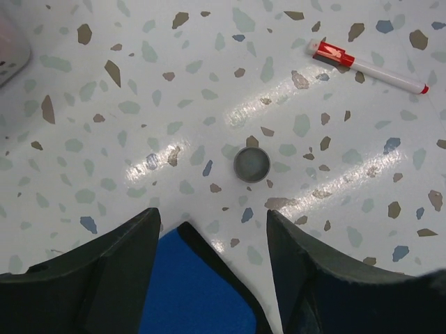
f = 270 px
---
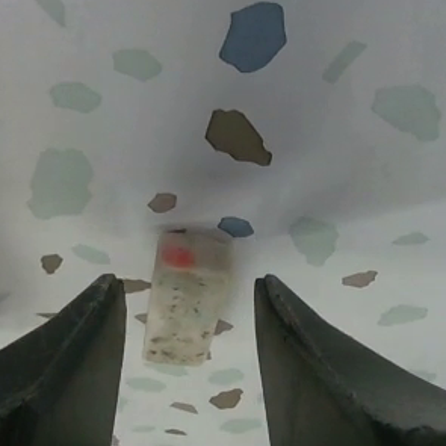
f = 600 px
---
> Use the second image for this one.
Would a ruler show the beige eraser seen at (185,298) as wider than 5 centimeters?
No
